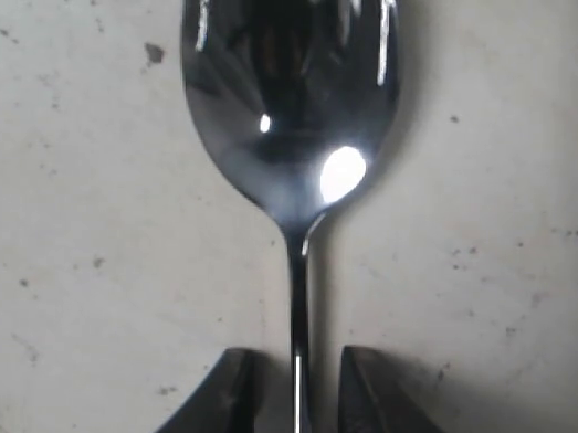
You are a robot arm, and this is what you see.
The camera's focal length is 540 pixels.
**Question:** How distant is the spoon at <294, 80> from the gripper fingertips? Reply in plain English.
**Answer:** Straight-line range from the fingertips to the spoon at <294, 80>: 6.5 cm.

